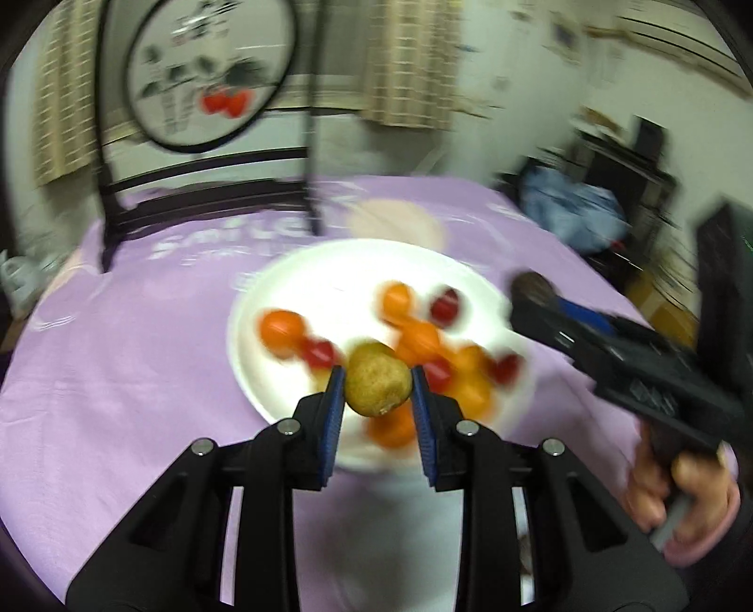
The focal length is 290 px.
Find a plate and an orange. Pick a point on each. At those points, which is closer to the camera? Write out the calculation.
Plate: at (330, 283), depth ≈ 30.5 cm
Orange: at (396, 300), depth ≈ 25.5 cm
Compare the depths: 25.5 < 30.5
Closer to the camera: orange
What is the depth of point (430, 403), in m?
0.092
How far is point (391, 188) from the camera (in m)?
0.529
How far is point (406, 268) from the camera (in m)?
0.329
